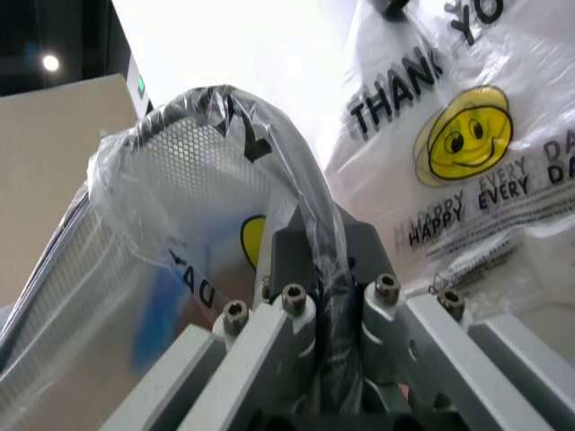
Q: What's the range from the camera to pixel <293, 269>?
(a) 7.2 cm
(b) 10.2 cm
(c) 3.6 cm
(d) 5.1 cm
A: b
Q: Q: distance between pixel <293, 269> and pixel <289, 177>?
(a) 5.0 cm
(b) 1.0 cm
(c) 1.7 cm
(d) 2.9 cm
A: d
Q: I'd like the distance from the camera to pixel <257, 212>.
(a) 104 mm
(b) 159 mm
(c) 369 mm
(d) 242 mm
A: b
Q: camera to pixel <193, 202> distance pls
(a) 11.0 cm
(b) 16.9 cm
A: b
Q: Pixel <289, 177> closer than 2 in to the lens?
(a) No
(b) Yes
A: a
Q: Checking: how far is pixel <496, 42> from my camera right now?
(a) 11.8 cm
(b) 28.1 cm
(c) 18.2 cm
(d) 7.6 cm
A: b
